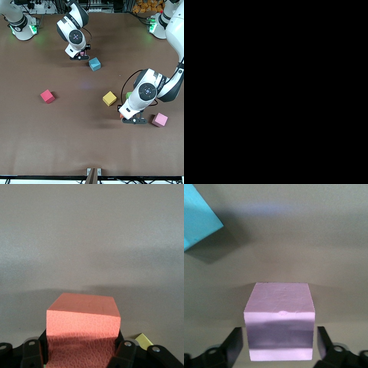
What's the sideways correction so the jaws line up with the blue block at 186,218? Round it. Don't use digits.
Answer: Left by two inches.
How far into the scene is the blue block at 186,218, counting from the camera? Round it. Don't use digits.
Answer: Four inches.
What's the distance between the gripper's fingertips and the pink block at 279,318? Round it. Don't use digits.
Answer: Two inches.
